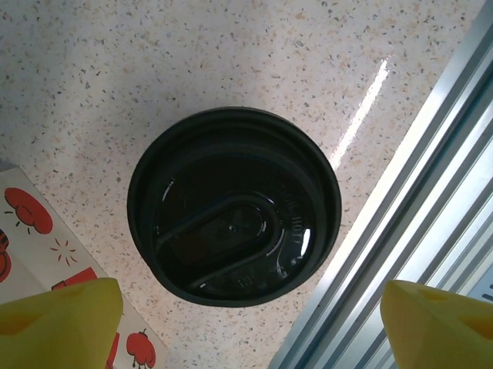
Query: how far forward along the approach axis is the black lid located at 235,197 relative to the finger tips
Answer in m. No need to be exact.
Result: 0.04
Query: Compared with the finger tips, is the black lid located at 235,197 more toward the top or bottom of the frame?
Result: top
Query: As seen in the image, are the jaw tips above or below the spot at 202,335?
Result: above
